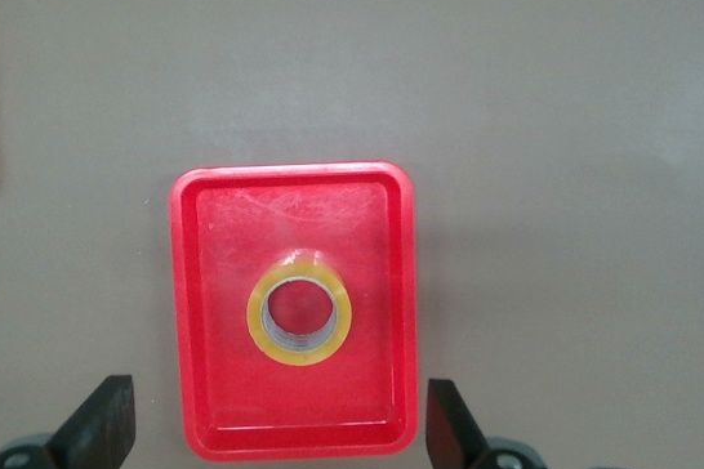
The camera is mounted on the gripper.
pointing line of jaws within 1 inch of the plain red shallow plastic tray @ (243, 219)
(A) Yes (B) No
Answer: B
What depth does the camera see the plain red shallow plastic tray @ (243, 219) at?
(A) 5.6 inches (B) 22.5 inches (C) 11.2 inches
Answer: B
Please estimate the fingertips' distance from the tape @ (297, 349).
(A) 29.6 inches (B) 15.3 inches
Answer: B
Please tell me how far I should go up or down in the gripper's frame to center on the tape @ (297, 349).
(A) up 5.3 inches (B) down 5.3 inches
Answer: B
